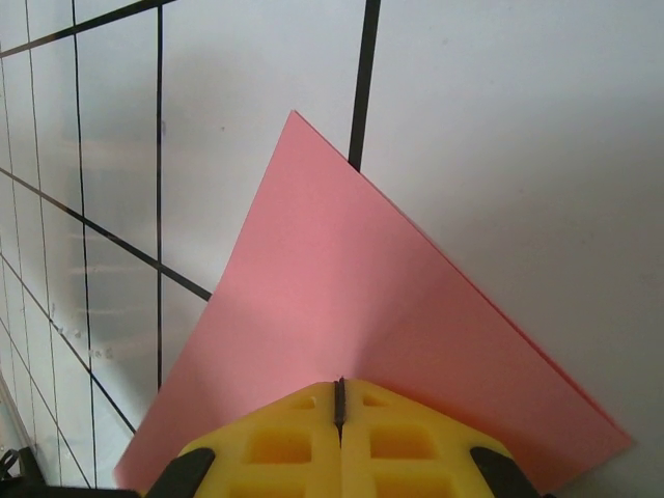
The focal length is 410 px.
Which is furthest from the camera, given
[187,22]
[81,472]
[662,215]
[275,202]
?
[81,472]

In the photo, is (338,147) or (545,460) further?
(338,147)

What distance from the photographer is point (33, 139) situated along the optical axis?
0.295 metres

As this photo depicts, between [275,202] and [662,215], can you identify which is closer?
[662,215]

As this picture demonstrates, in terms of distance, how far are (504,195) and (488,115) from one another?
1.4cm

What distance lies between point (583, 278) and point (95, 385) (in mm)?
280

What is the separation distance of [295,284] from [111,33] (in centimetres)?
15.1

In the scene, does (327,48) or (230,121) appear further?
(230,121)

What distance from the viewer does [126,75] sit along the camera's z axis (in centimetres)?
17.2

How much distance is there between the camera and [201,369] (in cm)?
15.3

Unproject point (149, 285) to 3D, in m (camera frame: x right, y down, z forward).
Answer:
(-0.080, 0.014, 0.179)

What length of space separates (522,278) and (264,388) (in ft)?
0.283

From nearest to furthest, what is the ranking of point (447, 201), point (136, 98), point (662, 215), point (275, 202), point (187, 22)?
point (662, 215) → point (447, 201) → point (275, 202) → point (187, 22) → point (136, 98)

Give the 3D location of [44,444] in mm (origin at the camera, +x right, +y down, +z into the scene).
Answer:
(-288, 192, 407)

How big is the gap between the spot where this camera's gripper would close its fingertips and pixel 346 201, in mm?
46

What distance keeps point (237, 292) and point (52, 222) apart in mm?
229

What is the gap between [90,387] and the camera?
0.265m

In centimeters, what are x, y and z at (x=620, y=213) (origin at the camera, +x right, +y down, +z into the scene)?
(4.2, -0.6, 5.9)

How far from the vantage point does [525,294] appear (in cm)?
7.0

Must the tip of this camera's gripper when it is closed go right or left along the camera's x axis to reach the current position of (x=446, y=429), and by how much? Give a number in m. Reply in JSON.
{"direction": "right", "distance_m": 0.017}

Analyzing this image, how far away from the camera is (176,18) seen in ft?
0.453

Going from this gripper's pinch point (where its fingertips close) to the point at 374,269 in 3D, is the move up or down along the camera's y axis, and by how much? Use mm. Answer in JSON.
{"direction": "up", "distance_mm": 31}

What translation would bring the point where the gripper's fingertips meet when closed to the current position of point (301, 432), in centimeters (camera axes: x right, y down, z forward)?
(-0.7, -0.4, -2.3)

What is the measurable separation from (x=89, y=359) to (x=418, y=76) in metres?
0.267

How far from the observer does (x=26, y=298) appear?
0.383 m

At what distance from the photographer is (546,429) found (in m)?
0.070

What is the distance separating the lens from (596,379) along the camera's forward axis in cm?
6.4
